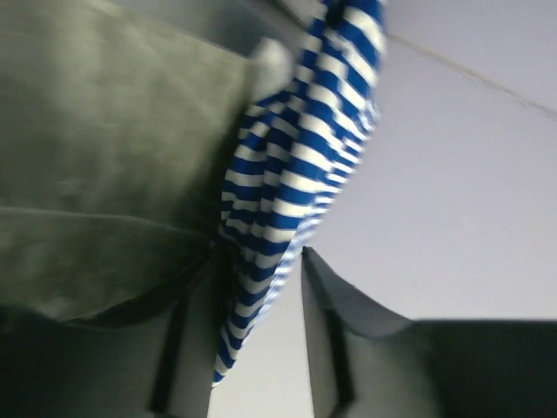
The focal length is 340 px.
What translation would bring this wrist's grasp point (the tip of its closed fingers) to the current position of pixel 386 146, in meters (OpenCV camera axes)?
(0.105, -0.076, 0.158)

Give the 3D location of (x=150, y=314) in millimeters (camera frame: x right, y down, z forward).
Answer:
(-27, 22, 72)

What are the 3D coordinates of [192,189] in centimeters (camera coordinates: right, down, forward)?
(-3.0, -0.8, 12.1)

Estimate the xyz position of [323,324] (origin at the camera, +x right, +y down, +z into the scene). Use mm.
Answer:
(10, 24, 73)

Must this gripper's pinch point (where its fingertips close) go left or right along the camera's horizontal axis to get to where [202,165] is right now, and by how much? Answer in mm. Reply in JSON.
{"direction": "left", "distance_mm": 20}

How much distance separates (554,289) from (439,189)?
128 millimetres

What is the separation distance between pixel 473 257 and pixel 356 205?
11.3 cm

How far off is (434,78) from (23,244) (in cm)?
30.4

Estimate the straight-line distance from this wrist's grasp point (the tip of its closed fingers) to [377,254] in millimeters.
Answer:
212

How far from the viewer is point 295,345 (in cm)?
38.7

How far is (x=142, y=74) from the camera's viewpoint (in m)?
0.074

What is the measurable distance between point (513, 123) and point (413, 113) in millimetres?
76

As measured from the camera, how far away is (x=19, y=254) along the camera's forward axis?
0.227 feet

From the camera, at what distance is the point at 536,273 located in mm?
291

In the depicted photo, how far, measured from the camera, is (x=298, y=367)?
39.3cm

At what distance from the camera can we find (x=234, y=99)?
0.114 metres

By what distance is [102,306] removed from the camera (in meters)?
0.109

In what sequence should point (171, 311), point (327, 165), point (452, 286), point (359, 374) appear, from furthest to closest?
point (452, 286)
point (327, 165)
point (171, 311)
point (359, 374)

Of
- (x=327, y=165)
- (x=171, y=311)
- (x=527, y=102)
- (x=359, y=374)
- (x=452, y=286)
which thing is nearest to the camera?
(x=359, y=374)

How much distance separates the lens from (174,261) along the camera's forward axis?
0.446 feet

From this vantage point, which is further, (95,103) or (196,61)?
(196,61)

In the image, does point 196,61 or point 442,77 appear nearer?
point 196,61

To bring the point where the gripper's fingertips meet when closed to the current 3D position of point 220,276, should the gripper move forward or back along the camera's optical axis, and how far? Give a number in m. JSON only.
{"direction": "back", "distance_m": 0.027}

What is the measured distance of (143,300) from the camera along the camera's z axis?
84 millimetres

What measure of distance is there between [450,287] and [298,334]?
16.7 cm

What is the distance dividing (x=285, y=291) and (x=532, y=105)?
279mm

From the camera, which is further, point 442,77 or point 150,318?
point 442,77
